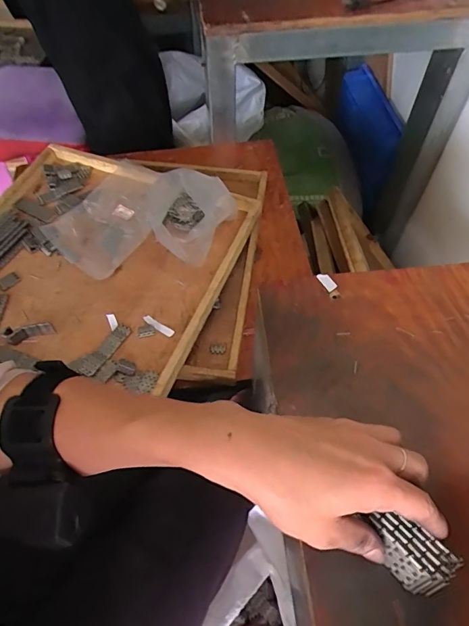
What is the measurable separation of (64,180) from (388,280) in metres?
0.596

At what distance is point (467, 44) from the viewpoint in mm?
735

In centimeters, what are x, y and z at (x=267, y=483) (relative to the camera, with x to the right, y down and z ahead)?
(1.8, 9.0, 22.7)

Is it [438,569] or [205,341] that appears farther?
[205,341]

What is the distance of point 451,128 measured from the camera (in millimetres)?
883

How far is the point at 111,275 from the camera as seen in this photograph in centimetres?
63.2

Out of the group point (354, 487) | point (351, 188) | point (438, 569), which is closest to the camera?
point (354, 487)

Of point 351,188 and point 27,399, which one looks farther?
point 351,188

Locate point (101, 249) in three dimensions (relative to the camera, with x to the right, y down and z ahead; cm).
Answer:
(-21.2, -10.0, 67.9)

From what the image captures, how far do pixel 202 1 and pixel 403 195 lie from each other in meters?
0.607

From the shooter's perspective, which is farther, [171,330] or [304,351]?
[171,330]

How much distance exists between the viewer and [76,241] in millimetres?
683

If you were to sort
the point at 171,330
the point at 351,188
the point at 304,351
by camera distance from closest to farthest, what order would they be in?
the point at 304,351
the point at 171,330
the point at 351,188

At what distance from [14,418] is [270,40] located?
2.217ft

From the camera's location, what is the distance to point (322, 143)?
1.210m

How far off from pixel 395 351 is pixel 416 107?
0.788 metres

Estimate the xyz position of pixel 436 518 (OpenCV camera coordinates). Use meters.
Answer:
(0.116, 0.118, 0.245)

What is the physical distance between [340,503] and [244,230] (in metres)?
0.486

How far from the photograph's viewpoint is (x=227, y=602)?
18.76 inches

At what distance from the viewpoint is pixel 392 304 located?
372 millimetres

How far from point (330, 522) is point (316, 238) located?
782 millimetres

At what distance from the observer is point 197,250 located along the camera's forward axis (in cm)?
64.6

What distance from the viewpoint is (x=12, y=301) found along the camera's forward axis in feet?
1.994
